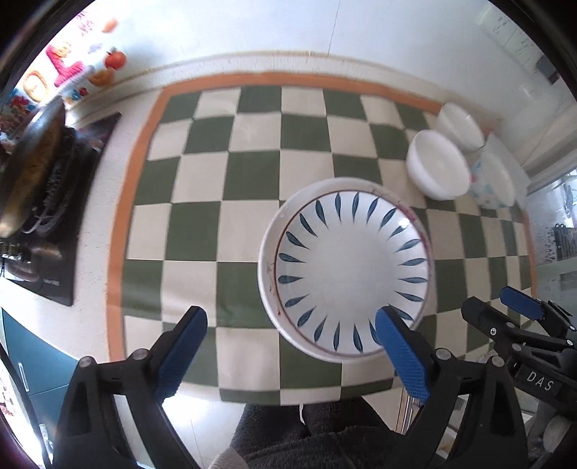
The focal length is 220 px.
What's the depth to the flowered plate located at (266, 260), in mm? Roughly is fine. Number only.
224
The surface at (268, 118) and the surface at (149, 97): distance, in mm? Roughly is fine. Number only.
282
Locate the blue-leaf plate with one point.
(352, 269)
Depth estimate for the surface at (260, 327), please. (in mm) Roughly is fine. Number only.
247
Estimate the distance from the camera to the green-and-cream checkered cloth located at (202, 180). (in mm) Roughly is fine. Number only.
284
